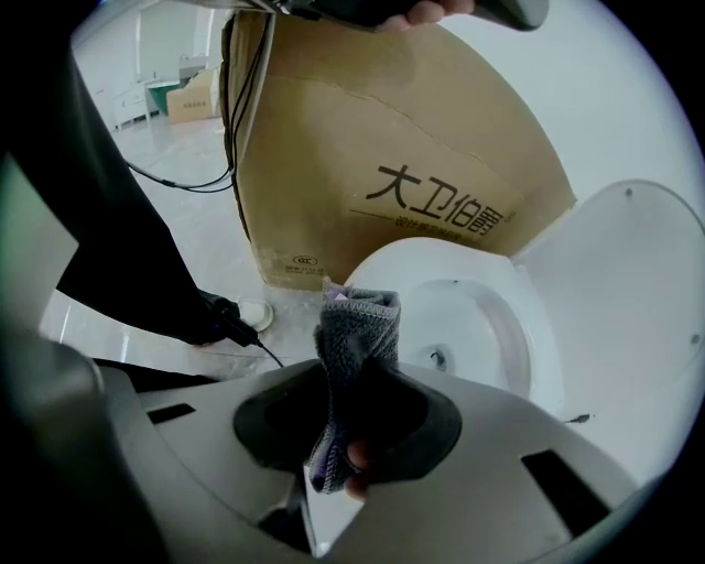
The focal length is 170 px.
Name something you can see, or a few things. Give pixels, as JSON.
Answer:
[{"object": "cloth", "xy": [359, 326]}]

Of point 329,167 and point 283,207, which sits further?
point 283,207

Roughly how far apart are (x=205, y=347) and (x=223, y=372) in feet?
0.329

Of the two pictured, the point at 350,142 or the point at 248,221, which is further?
the point at 248,221

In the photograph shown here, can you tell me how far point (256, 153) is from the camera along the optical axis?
18.8 centimetres

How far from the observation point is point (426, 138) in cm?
18.7

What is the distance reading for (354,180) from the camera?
0.246 m

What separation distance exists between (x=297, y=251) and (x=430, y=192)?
31.6cm

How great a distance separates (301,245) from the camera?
371 millimetres

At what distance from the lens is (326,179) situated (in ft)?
0.789

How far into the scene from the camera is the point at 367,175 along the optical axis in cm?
24.0

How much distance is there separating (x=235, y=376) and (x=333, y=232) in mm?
508

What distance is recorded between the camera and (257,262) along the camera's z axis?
1.400 feet

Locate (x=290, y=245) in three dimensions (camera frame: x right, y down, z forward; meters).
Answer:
(-0.146, -0.079, 0.370)

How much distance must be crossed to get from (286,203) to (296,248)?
0.127 m

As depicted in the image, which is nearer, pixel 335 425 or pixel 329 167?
pixel 335 425

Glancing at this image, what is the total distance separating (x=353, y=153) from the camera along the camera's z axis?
208 mm

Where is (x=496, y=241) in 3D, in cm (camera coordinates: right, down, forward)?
(42.2, -10.9, 39.4)
